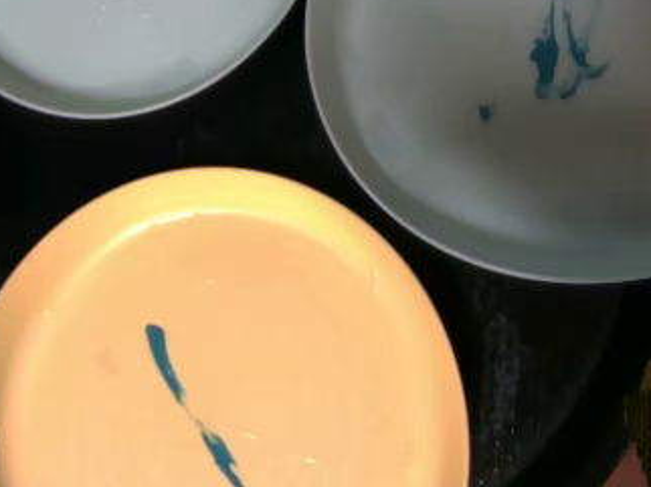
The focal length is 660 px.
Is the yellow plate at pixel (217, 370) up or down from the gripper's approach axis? down
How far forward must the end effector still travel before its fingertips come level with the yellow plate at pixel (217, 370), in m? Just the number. 0.118
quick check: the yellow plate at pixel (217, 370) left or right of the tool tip left
